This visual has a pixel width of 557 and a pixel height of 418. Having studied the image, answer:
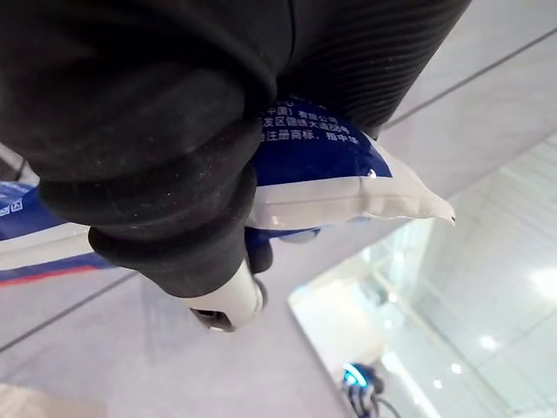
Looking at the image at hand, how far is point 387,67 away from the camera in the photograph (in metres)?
0.090

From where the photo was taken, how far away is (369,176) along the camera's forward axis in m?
0.083

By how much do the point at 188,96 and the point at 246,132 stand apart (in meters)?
0.020

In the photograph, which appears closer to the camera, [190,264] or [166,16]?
[166,16]

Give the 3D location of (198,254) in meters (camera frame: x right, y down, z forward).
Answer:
(-0.018, 0.009, 0.064)

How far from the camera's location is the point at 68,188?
0.165 ft

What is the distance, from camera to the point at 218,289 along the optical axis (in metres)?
0.084

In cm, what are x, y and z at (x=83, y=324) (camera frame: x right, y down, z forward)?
(-31.1, 17.4, 43.1)

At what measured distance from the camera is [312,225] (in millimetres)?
83

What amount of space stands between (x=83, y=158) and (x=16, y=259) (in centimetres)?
10.8

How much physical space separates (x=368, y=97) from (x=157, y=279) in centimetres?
9.8

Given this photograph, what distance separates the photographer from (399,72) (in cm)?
9.2

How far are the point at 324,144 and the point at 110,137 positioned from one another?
61 mm

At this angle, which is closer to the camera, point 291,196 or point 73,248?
point 291,196

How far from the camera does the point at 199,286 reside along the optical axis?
78mm

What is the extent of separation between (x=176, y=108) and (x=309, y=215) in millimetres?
50

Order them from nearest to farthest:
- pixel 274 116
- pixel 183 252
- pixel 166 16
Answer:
pixel 166 16
pixel 183 252
pixel 274 116

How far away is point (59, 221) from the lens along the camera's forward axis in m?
0.100

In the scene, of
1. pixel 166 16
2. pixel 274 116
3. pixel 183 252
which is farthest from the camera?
pixel 274 116

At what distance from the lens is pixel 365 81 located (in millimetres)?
94

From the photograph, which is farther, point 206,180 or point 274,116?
point 274,116

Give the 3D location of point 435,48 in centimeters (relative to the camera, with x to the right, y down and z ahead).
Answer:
(5.6, -5.8, 8.9)

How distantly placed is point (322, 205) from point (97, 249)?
0.203ft
